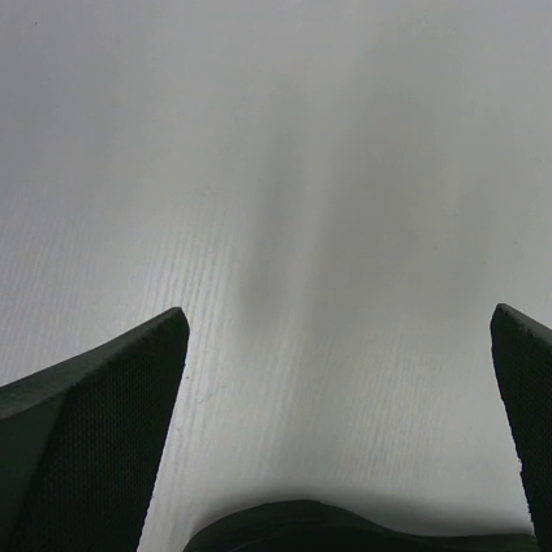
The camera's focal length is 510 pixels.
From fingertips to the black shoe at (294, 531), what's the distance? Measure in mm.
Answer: Roughly 200mm.
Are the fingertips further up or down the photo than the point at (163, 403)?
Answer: Up.
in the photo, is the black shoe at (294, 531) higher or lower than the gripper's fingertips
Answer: Lower.
